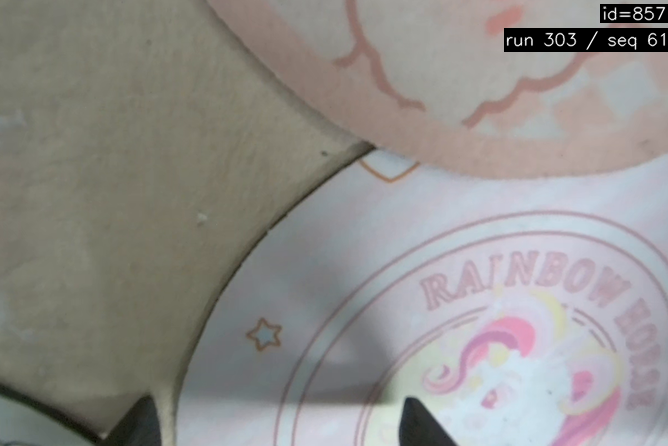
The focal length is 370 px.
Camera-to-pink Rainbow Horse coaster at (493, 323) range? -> That's 100 mm.
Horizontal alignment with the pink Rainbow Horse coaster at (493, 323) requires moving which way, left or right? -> Right, I think.
